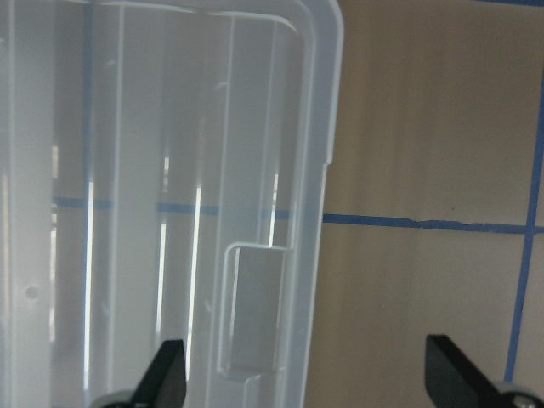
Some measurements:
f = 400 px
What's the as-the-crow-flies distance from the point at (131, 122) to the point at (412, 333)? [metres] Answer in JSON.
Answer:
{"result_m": 0.380}
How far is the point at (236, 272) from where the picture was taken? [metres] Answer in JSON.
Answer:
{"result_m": 0.428}
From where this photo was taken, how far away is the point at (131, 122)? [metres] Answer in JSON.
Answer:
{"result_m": 0.403}
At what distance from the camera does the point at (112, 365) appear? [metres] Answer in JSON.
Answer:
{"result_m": 0.436}
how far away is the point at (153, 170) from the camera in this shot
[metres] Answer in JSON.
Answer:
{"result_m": 0.410}
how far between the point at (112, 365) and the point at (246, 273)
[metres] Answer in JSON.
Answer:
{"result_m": 0.181}
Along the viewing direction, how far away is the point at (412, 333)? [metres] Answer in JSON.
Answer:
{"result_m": 0.444}
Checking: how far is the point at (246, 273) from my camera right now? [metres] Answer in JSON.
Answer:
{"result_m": 0.428}
